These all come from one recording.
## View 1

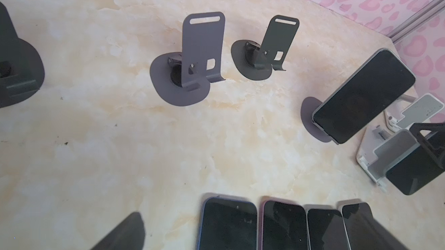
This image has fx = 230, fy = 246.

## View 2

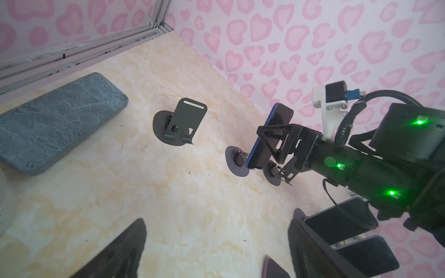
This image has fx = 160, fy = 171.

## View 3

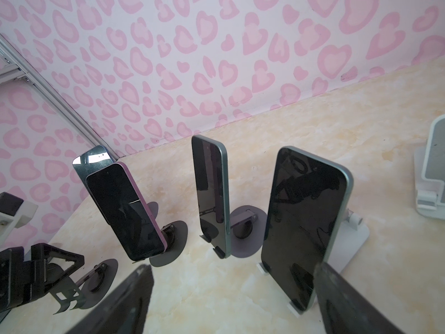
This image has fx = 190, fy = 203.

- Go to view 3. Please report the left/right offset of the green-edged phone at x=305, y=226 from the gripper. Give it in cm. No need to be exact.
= right by 7
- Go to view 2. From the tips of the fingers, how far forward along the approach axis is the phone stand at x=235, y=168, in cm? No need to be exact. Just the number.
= 26
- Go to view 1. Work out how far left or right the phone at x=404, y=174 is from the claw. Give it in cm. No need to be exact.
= right by 25
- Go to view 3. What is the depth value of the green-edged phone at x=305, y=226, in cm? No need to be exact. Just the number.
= 17
